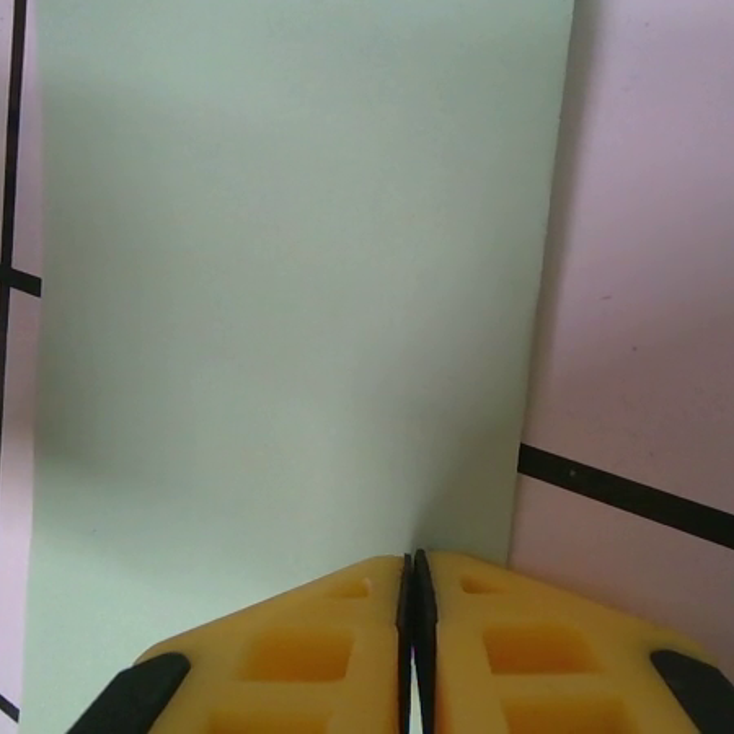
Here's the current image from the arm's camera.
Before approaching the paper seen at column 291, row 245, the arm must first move 19 mm left and 43 mm up.
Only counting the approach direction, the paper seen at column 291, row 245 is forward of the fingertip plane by 27 mm.
